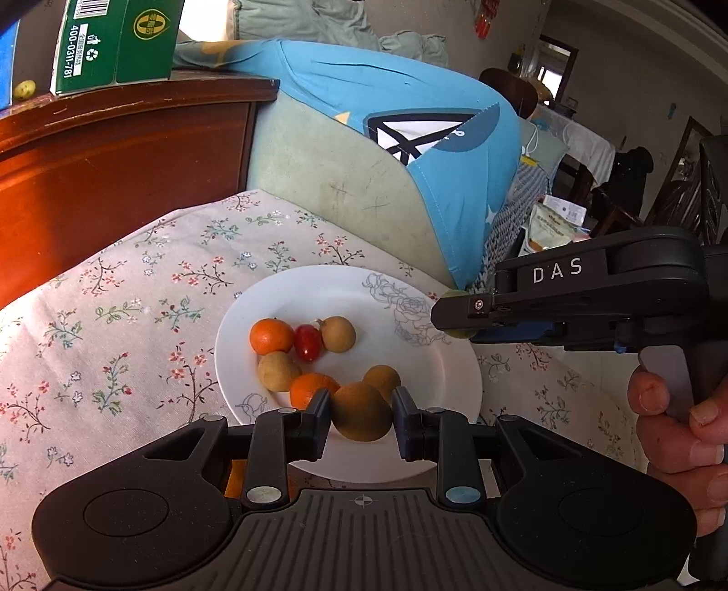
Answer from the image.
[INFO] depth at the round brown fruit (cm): 13.5
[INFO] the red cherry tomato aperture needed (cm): 2.1
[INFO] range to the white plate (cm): 31.9
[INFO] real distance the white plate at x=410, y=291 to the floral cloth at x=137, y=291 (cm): 25.4
